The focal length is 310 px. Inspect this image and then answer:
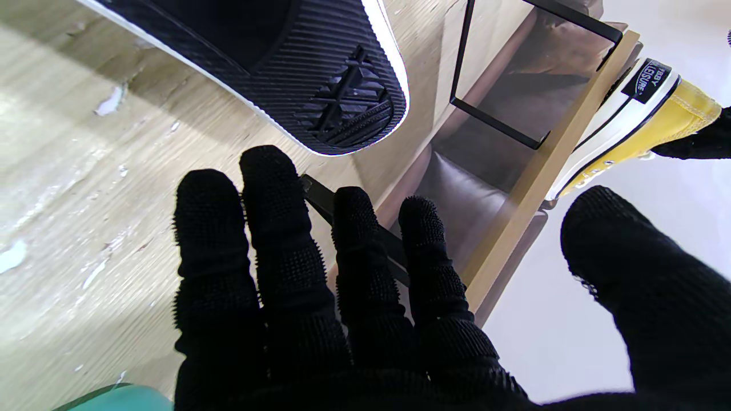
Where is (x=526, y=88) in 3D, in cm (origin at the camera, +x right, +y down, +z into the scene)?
(25.8, -19.3, 52.5)

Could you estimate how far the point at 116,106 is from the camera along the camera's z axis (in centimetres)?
11.5

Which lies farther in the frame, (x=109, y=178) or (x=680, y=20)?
(x=680, y=20)

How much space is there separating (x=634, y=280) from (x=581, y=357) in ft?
1.359

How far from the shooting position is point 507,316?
408mm

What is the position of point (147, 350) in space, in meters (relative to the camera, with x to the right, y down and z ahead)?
(-0.154, 0.101, 0.211)

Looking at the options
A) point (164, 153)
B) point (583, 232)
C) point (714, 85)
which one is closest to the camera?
point (583, 232)

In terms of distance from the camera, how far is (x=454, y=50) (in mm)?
377

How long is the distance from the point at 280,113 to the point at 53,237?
0.102 meters

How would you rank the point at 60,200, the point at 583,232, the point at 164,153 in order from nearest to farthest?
the point at 583,232 < the point at 60,200 < the point at 164,153

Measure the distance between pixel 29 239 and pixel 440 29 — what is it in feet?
1.098

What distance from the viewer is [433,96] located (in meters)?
0.409

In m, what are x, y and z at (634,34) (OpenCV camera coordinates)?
(0.227, -0.147, 0.267)

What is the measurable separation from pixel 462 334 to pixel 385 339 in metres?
0.023

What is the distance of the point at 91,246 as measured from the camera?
13.7cm

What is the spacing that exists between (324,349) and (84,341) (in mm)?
170

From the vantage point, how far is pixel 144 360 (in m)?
0.215

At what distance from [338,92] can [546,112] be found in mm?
485

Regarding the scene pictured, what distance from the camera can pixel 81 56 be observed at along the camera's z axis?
0.099 metres

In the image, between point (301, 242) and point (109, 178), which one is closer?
point (301, 242)

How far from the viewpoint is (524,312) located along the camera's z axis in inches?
15.98

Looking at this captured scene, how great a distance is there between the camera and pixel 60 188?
115 mm
